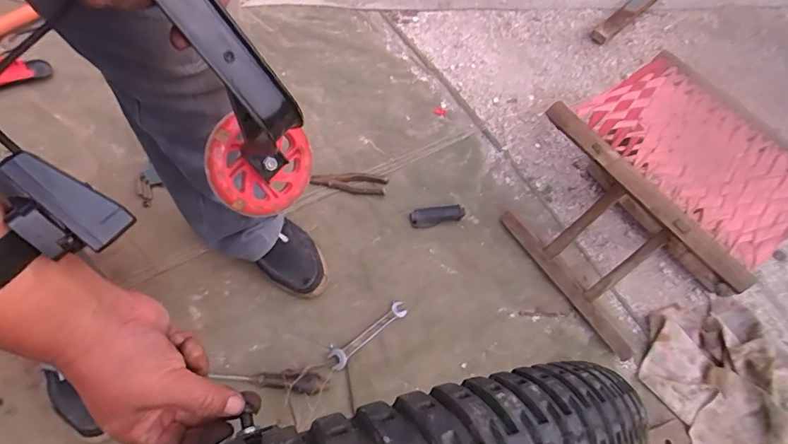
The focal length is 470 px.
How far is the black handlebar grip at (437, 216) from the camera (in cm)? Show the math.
Edge pixels: (409, 219), (465, 212)
Real size parallel to the image plane ~ 10.8 cm
Apparent size = sqrt((465 - 409)**2 + (219 - 212)**2) = 56 px
Distance from the camera = focal length * real size / apparent size = 470 * 10.8 / 56 = 90.6 cm
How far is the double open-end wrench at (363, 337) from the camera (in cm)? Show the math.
Edge pixels: (330, 366), (403, 304)
Real size parallel to the image plane ~ 16.2 cm
Apparent size = sqrt((403 - 330)**2 + (366 - 304)**2) = 96 px
Distance from the camera = focal length * real size / apparent size = 470 * 16.2 / 96 = 79.3 cm
